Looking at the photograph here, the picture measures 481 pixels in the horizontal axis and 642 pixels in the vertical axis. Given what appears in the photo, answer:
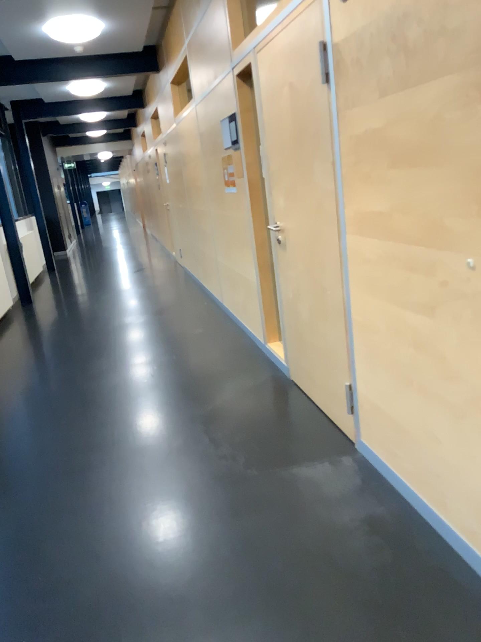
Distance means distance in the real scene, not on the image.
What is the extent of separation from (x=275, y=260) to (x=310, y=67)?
1.36 metres

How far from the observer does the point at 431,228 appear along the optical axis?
1659 millimetres

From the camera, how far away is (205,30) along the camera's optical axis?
3986 millimetres

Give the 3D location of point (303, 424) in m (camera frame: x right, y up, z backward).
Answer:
(0.35, -0.61, -2.92)

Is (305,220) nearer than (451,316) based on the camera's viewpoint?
No

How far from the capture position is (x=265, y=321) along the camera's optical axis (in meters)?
3.90

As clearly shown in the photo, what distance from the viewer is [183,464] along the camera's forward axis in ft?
8.75

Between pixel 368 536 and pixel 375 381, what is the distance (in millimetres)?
628

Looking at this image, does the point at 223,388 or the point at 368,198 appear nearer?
the point at 368,198

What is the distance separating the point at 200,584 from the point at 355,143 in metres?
1.73

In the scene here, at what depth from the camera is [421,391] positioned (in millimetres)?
1907

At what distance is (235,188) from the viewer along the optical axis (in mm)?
4094

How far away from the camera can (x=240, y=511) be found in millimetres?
2229

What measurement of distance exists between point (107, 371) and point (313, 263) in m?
2.12

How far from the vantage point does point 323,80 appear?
2205mm

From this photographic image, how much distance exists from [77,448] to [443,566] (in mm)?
1984

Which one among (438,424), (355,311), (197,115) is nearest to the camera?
(438,424)

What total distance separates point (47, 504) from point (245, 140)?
8.61 ft

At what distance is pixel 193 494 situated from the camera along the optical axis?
7.86 feet

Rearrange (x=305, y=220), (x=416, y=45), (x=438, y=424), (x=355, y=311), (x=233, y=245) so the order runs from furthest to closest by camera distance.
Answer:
(x=233, y=245) > (x=305, y=220) > (x=355, y=311) > (x=438, y=424) > (x=416, y=45)

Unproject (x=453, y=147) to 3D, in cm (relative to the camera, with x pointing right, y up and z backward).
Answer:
(60, 46, -148)

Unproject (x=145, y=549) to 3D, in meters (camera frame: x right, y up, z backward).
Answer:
(-0.37, -0.92, -2.07)
